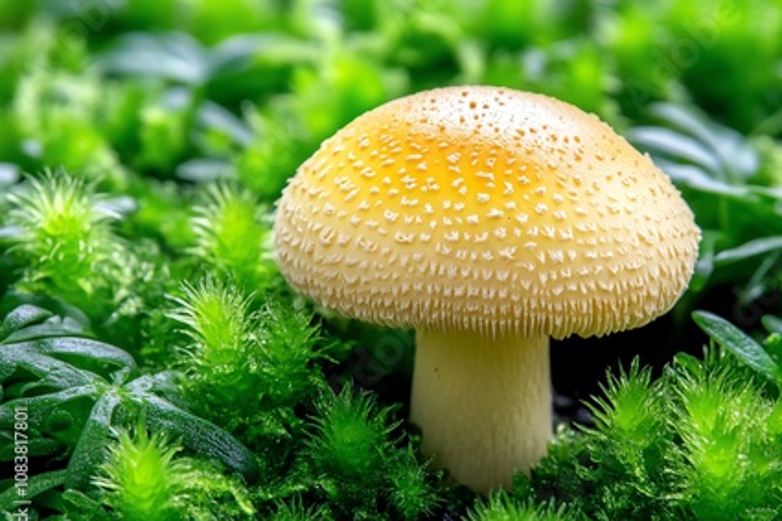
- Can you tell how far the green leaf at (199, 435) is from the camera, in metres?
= 0.191
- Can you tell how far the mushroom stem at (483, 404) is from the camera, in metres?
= 0.212
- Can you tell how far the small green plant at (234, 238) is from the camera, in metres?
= 0.219
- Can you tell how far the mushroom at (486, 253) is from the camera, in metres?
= 0.182
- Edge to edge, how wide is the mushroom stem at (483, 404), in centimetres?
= 2.1
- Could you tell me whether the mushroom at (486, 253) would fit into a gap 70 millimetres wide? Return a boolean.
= true
